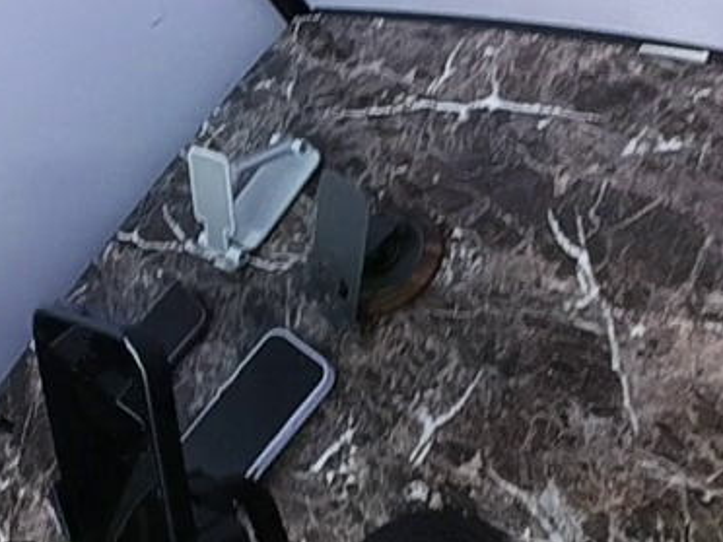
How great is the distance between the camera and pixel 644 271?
0.390m

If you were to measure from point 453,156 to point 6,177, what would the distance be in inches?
18.90

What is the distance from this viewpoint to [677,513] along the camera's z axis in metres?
0.305

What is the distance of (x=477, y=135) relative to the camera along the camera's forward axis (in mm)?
525

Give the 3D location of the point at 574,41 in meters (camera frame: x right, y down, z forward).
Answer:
(0.183, -0.192, 0.525)

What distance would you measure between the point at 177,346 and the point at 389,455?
0.747 feet

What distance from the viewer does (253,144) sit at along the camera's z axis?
0.673 meters

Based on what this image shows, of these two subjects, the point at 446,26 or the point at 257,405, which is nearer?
the point at 257,405

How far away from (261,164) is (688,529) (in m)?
0.447

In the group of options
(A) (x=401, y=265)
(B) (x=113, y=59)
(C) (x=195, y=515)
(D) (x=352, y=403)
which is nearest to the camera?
(C) (x=195, y=515)

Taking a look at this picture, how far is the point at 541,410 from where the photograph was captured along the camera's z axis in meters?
0.376

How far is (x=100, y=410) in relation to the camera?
0.172 meters

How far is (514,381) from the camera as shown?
395 millimetres

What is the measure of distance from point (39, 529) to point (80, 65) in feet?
1.617

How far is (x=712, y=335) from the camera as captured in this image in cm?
34.6

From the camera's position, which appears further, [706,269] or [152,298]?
[152,298]

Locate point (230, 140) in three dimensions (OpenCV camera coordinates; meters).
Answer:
(-0.142, -0.141, 0.705)

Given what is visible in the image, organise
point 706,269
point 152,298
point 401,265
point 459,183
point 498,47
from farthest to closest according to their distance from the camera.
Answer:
1. point 152,298
2. point 498,47
3. point 459,183
4. point 401,265
5. point 706,269

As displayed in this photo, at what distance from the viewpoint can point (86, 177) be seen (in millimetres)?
721

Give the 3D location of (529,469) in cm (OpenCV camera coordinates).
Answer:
(9.6, 11.2, 35.9)

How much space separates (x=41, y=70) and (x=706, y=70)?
64.6 centimetres

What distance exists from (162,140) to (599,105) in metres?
0.518

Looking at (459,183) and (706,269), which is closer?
(706,269)
